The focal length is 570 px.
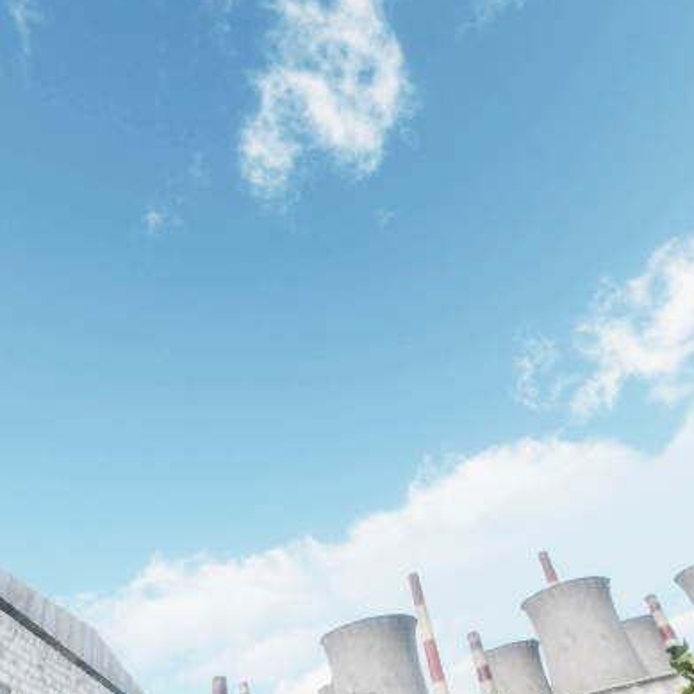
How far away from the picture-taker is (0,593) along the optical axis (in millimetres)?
13503

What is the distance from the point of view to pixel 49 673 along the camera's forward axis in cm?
1596

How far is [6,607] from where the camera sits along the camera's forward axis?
13950 millimetres

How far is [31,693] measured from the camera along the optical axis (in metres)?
14.7

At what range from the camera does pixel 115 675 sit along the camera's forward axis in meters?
20.6

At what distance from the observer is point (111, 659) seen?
67.3 feet

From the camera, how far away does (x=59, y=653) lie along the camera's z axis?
16900 millimetres

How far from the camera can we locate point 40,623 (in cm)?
1525
